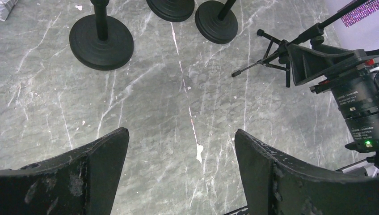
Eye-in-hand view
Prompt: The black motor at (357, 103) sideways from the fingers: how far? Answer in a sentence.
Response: The lateral shift required before the jaws line up with the black motor at (357, 103) is 26.1 cm to the right.

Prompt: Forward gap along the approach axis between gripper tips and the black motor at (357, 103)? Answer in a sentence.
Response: The fingertips would draw level with the black motor at (357, 103) after a forward move of 11.1 cm.

